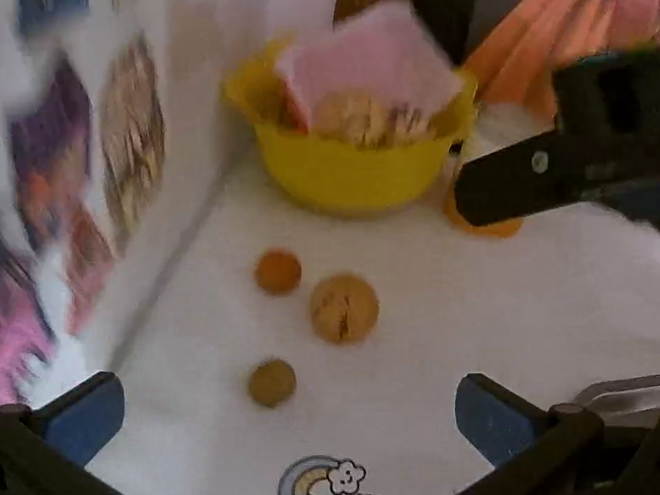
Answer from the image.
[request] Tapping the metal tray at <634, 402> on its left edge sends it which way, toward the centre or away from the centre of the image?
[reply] away from the centre
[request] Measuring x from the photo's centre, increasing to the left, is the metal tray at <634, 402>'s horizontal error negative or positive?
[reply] negative
